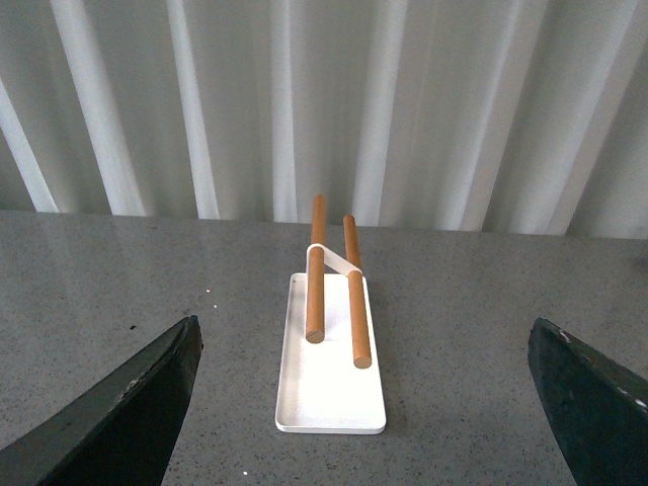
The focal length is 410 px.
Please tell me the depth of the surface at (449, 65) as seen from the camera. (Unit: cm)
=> I'd estimate 61.3 centimeters.
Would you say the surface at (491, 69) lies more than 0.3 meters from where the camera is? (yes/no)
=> yes
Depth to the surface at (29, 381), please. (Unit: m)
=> Estimated at 0.414 meters.
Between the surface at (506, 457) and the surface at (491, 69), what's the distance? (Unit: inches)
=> Roughly 20.5 inches.
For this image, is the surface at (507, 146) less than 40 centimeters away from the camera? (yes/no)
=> no
